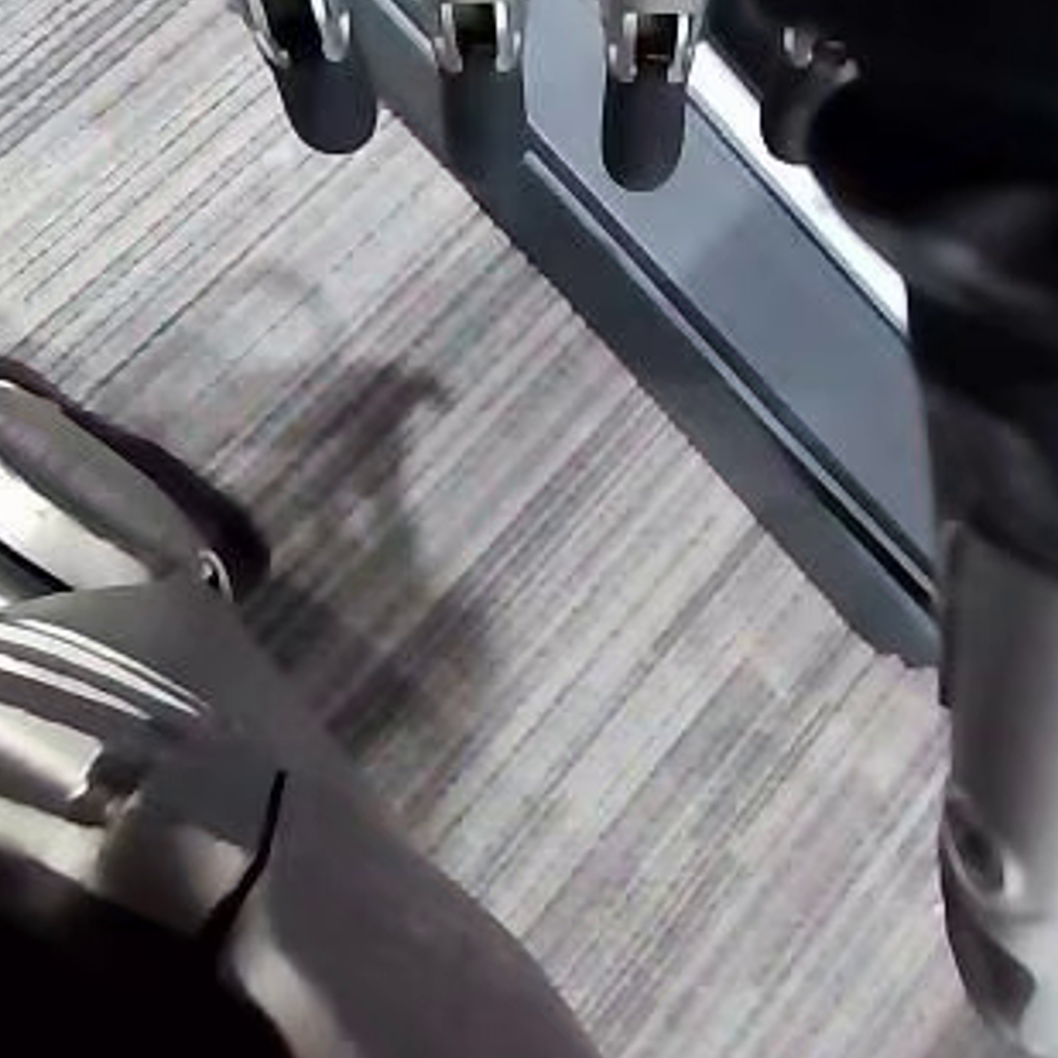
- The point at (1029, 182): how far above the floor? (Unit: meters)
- Roughly 0.550 m.
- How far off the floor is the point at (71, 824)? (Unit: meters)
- Roughly 0.465 m.
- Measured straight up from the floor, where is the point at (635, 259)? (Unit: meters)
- Roughly 0.137 m.
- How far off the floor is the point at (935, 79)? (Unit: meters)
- Roughly 0.549 m.
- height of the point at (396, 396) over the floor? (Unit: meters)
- Roughly 0.000 m.
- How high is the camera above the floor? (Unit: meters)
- Roughly 0.601 m.
